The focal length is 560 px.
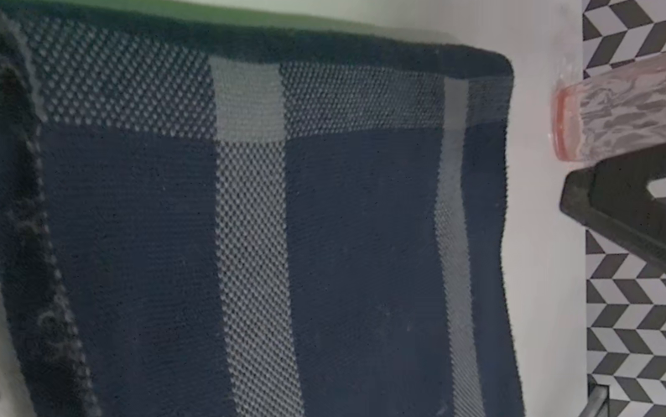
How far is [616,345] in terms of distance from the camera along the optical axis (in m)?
0.704

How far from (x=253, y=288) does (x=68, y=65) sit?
3.46 inches

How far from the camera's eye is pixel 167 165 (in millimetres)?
147

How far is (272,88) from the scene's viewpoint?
7.33 inches

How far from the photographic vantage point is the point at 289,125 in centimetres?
19.6

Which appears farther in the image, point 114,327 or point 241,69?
point 241,69

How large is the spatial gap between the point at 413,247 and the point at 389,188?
0.034m

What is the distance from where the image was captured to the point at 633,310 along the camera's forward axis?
692mm

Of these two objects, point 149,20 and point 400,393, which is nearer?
point 149,20

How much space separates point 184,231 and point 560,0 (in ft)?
1.725

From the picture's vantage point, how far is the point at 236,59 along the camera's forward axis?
17.2 centimetres

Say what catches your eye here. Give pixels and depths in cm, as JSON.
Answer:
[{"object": "scarf", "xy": [257, 325], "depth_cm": 18.0}]

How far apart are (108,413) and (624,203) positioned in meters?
0.172

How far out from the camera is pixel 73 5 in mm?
135

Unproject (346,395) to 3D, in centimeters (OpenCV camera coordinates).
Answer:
(0.4, 6.9, 22.5)

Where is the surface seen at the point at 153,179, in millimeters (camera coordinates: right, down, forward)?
(-46, -7, 143)

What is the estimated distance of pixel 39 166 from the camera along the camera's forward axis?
4.45 inches

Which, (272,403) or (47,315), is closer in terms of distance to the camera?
(47,315)
